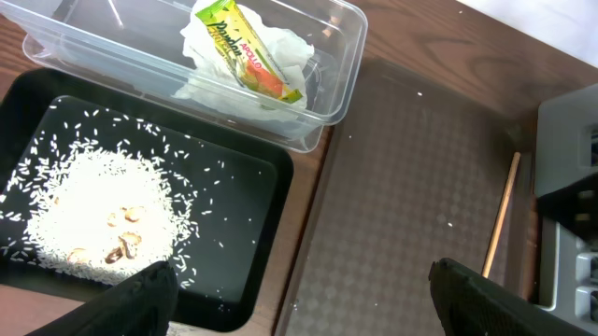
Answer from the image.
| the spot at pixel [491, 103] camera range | 46.0 centimetres |
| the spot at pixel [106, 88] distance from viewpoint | 30.9 centimetres |
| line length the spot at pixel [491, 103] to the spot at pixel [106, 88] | 51.4 centimetres |
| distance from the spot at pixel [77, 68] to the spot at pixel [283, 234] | 28.3 centimetres |
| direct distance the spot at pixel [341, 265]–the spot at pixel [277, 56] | 25.2 centimetres |
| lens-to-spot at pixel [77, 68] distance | 31.6 centimetres |
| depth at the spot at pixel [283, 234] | 34.5 centimetres |
